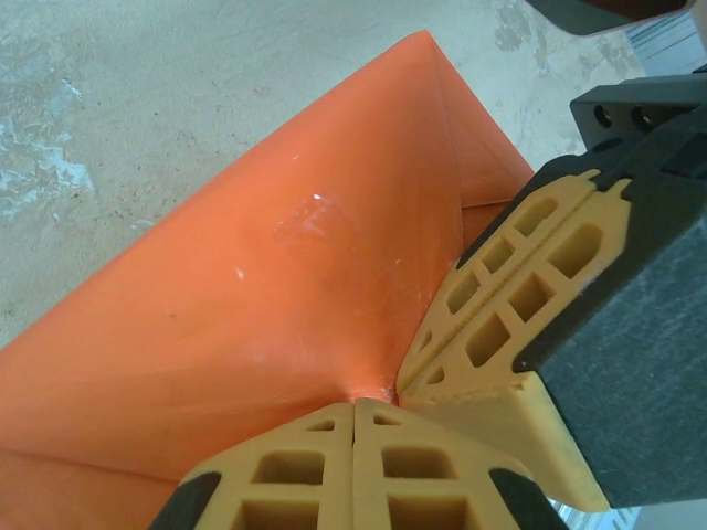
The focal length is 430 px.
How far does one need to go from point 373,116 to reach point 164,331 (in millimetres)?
68

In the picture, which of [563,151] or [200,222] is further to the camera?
[563,151]

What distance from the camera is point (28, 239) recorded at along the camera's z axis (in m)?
0.20

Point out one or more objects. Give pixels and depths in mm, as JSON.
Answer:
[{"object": "paper", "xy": [255, 287], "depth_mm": 84}]

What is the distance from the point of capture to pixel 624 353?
0.07 m

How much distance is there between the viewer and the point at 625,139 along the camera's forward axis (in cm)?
9.4

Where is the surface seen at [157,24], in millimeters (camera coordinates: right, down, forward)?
(-107, -133, 238)

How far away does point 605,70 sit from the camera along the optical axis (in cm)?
46.4

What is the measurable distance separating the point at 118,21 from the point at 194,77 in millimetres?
46

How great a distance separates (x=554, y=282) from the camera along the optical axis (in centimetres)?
7.6

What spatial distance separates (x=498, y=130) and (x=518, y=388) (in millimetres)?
85

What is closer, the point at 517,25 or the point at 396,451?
the point at 396,451

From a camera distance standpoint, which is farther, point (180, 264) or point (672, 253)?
point (180, 264)

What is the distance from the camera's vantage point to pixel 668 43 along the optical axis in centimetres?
54.8

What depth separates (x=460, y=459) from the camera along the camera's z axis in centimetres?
6.6

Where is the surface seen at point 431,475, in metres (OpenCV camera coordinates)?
(0.014, 0.036, 0.073)

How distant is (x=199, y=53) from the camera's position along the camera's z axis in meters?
0.25

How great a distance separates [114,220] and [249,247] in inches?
6.39
